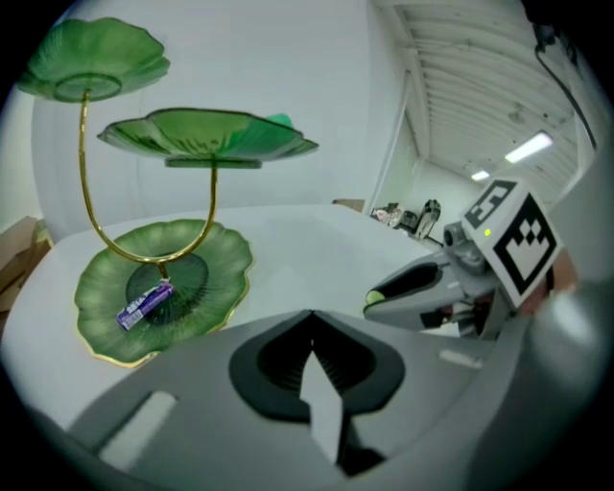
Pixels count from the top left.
Prompt: Quick one: depth of the spot at (325,261), in inches? A rough figure will do.
Response: About 11 in.

Prompt: Quick one: depth of the green leaf-shaped tiered stand at pixel (218,261), in inches? A rough figure will do.
Response: About 8 in.

Prompt: Quick one: depth of the spot at (296,113), in inches? A rough figure will do.
Response: About 21 in.

Prompt: Quick one: depth of the spot at (350,169), in inches? A rough figure will do.
Response: About 41 in.

